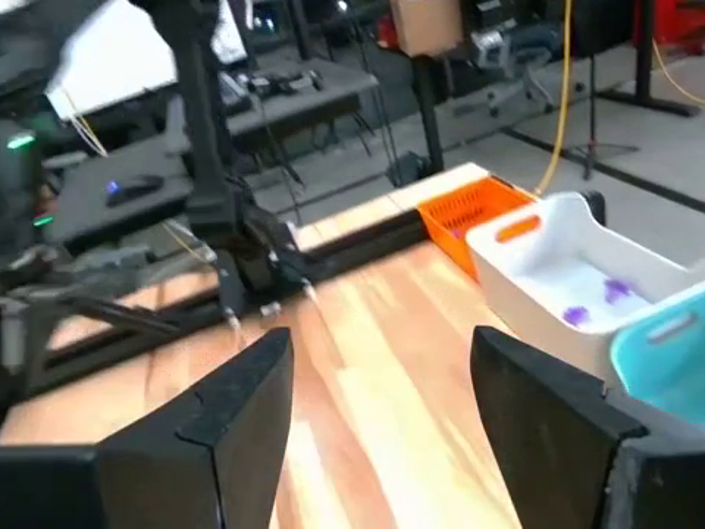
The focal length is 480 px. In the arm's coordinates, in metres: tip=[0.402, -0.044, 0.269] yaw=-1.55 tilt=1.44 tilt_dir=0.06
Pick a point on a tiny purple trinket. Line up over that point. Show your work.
Tiny purple trinket: pixel (580, 313)
Where the gripper would land: below the picture
Gap right in the picture ≈ 0.162 m
Gap up in the picture ≈ 0.302 m
Picture right, in the arm's axes = (cos(yaw), sin(yaw)) = (cos(-1.55), sin(-1.55)) = (0.021, -1.000)
Picture up, in the arm's axes = (-sin(yaw), cos(yaw)) = (1.000, 0.021)
Move = gap right · picture right + gap up · picture up = 0.162 · (0.021, -1.000) + 0.302 · (1.000, 0.021) = (0.305, -0.156) m
Target = tip + move = (0.402, -0.044) + (0.305, -0.156) = (0.707, -0.200) m
Distance to move = √(0.305² + (-0.156)²) = 0.343 m
Already lined up (within 0.02 m)? 0.343 ≥ 0.02, so no
